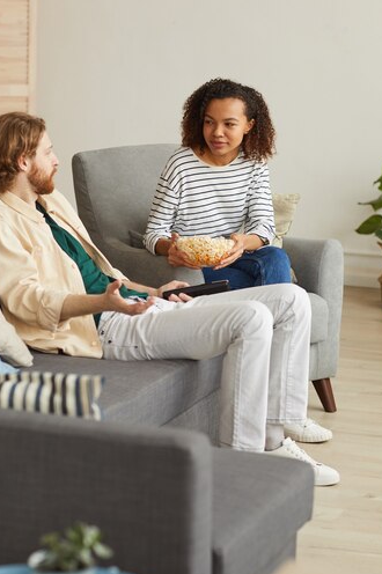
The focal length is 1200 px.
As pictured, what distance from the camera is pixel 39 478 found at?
6.48 ft

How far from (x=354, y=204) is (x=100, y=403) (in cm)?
426

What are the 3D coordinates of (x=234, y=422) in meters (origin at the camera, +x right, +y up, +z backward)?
(0.11, -0.36, -3.16)

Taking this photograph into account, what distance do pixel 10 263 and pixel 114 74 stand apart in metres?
4.15

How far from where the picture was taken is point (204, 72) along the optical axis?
6.92m

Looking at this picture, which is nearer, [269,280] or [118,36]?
[269,280]

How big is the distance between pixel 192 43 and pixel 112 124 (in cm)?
67

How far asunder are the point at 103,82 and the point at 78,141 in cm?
39

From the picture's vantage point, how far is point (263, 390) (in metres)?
3.17

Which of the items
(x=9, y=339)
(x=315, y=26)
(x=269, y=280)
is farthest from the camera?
(x=315, y=26)

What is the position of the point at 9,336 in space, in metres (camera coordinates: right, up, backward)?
(-0.44, -0.12, -2.95)

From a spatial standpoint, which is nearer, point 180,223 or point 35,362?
point 35,362

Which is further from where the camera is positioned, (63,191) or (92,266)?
(63,191)

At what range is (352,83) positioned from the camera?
6686mm

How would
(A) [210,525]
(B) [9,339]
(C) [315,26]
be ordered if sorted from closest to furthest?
(A) [210,525] → (B) [9,339] → (C) [315,26]

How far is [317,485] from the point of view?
11.4 feet

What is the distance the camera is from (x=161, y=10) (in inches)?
272

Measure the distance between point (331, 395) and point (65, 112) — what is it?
348 cm

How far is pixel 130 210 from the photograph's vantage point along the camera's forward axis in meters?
4.21

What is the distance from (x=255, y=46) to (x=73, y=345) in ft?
12.9

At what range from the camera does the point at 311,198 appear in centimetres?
685

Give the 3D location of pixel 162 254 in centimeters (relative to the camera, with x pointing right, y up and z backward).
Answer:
(-9, 11, -387)

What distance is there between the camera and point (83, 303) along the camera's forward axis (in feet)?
9.81
